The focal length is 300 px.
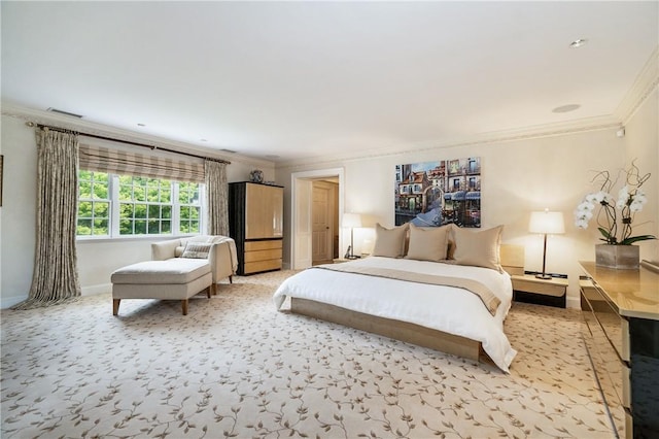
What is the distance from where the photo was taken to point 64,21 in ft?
6.52

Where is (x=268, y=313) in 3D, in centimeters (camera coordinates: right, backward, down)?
(-73, -353, 112)

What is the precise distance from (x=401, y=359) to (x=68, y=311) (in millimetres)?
3805

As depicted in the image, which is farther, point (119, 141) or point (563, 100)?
point (119, 141)

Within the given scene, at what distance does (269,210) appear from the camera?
6203mm

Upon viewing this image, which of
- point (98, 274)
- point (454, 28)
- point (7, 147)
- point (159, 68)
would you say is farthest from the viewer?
point (98, 274)

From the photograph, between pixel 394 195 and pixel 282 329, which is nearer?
pixel 282 329

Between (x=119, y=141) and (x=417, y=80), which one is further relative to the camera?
(x=119, y=141)

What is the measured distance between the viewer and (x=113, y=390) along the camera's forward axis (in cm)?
199

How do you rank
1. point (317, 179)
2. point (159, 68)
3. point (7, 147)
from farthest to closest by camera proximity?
point (317, 179) → point (7, 147) → point (159, 68)

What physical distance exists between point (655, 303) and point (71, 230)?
563 cm

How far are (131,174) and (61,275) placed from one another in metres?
1.65

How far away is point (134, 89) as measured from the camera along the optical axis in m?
3.01

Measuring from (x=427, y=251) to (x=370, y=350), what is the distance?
1918 millimetres

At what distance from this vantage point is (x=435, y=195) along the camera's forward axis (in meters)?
4.80

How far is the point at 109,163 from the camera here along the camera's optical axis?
4363mm

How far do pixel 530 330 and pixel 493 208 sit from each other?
1875mm

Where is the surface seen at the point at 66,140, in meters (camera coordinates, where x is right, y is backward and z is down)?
(-3.51, -3.97, -1.05)

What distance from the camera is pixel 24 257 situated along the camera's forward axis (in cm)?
374

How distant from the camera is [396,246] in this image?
173 inches

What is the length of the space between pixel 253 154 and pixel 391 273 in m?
4.04

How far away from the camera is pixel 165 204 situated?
16.8 ft

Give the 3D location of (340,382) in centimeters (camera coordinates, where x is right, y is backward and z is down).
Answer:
(8, -210, 115)
